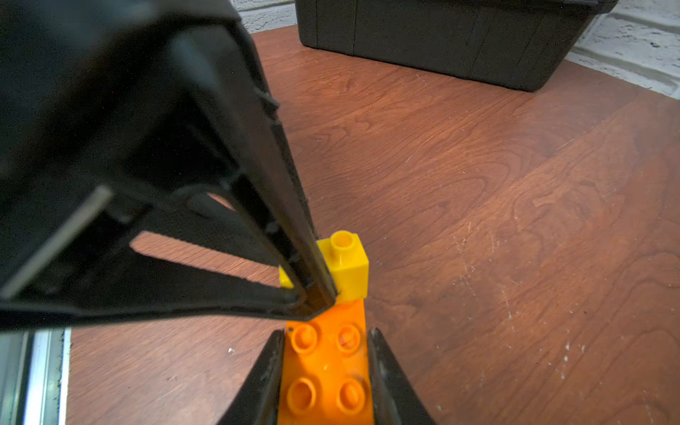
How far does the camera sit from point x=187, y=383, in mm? 131
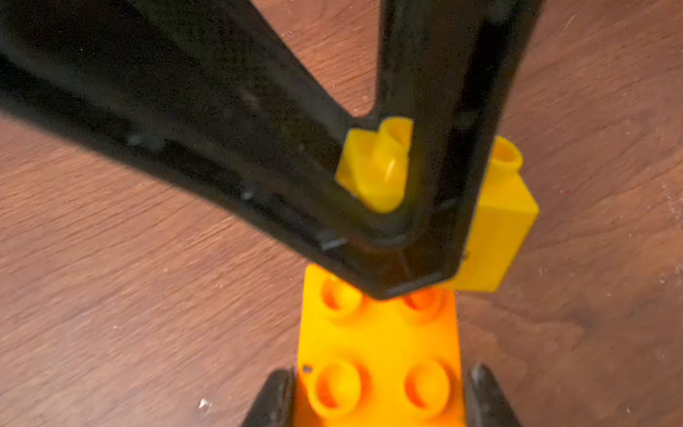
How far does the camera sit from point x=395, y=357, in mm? 97
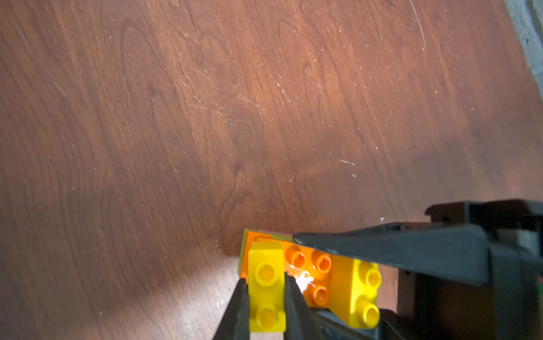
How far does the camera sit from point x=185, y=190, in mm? 158
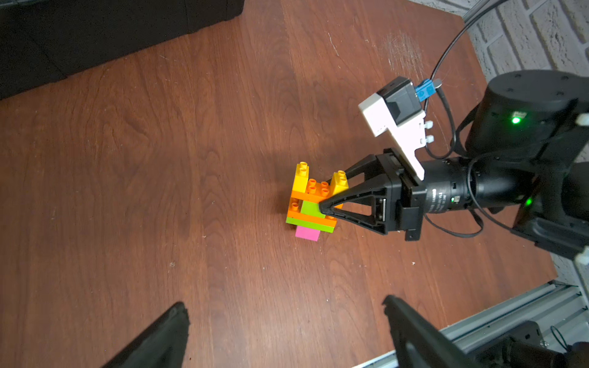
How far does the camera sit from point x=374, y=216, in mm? 242
